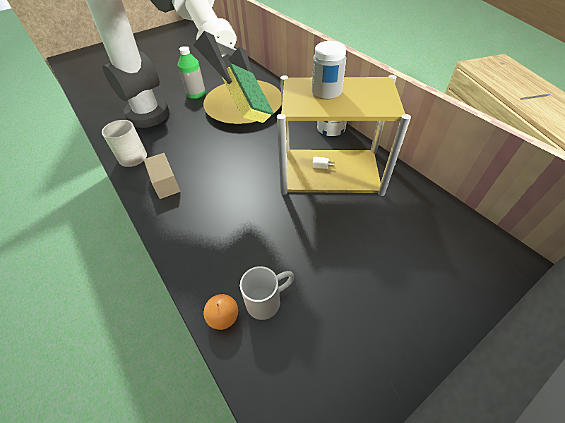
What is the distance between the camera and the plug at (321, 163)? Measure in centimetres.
80.4
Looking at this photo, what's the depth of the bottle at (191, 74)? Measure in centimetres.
100.6
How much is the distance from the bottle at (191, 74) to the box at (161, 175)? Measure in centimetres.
43.9
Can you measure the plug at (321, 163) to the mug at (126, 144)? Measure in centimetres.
51.2
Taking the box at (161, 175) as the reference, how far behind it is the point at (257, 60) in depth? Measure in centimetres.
47.0
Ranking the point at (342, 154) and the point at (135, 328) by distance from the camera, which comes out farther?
point at (135, 328)
